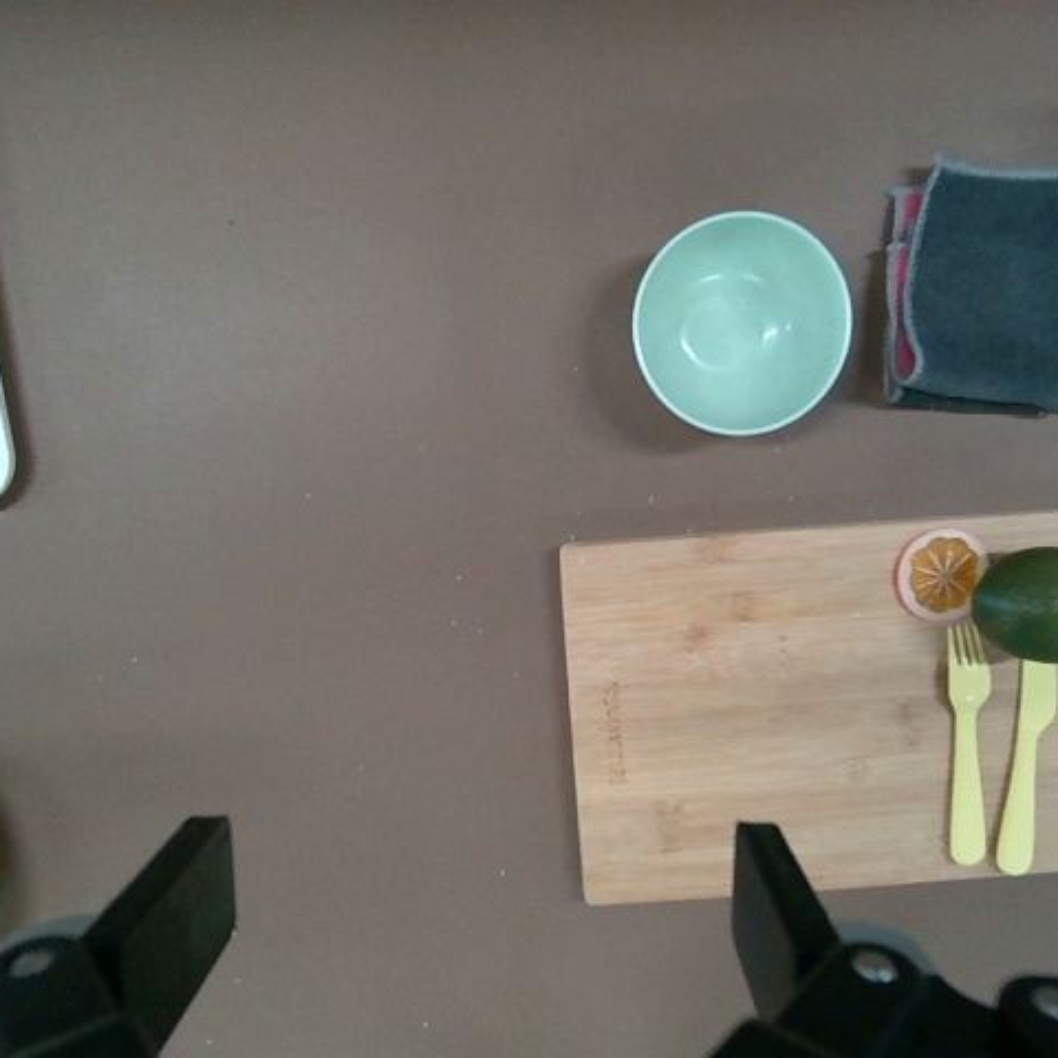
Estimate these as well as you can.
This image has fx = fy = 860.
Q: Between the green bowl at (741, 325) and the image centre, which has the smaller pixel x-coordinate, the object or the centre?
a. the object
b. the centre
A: b
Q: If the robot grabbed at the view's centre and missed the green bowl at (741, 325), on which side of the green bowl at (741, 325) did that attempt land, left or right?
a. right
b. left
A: b
